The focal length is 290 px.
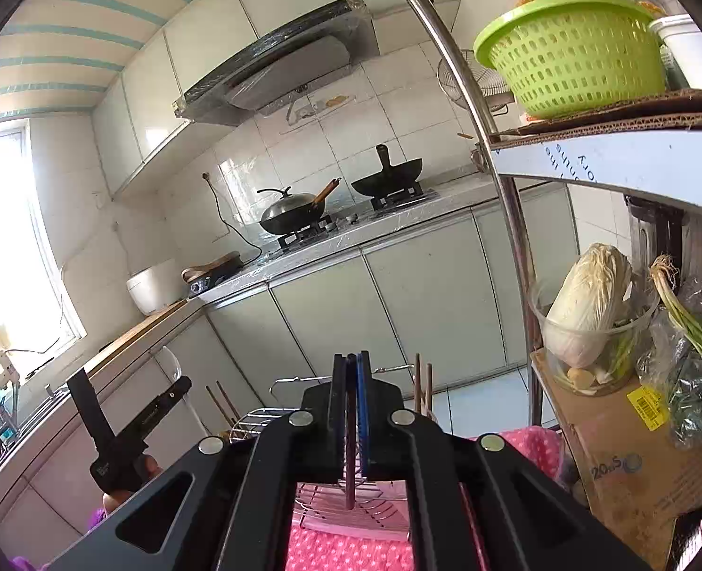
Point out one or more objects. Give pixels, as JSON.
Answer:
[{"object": "thin dark handle", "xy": [349, 452]}]

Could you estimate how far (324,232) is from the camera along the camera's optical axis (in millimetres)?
1147

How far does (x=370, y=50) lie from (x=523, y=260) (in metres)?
1.32

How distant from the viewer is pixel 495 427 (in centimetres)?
88.6

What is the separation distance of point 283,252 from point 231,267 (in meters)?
0.32

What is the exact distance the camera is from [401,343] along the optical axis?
3.619ft

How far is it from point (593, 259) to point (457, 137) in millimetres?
1165

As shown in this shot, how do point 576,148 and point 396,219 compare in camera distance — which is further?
point 396,219

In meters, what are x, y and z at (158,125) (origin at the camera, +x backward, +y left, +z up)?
(-1.077, 0.989, 0.824)

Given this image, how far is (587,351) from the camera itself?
0.31 m

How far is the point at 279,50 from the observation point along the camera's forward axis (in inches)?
33.99

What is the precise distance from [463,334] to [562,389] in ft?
2.22

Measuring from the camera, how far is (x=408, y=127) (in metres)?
1.30

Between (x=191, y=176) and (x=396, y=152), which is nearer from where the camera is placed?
(x=396, y=152)

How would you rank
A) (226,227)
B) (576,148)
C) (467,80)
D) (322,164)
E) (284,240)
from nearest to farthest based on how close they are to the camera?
(576,148) → (467,80) → (284,240) → (322,164) → (226,227)

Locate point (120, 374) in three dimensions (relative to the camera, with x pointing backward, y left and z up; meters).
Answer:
(-0.721, 0.780, -0.302)

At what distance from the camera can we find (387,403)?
9.0cm

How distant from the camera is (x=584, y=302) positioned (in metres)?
0.33
